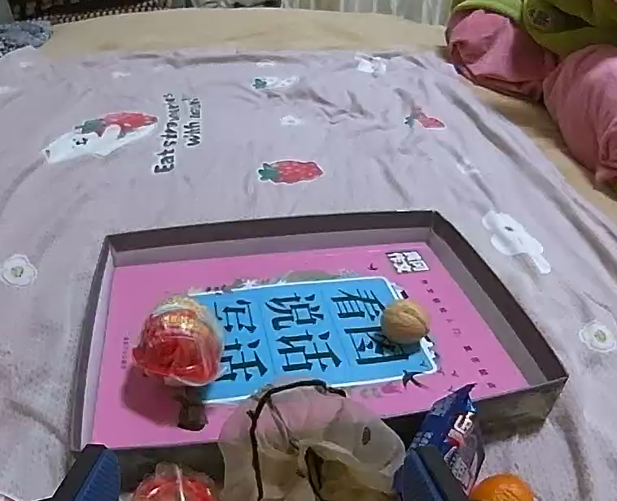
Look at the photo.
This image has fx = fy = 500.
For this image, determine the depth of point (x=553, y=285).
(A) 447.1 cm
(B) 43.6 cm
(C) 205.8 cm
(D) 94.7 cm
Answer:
(B) 43.6 cm
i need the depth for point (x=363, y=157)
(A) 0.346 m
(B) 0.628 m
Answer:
(B) 0.628 m
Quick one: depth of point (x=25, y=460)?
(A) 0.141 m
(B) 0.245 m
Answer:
(B) 0.245 m
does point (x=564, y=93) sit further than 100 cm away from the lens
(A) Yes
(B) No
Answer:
(B) No
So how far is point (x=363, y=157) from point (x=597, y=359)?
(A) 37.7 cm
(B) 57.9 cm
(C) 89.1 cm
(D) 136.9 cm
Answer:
(A) 37.7 cm
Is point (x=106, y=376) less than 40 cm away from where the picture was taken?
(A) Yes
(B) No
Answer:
(A) Yes
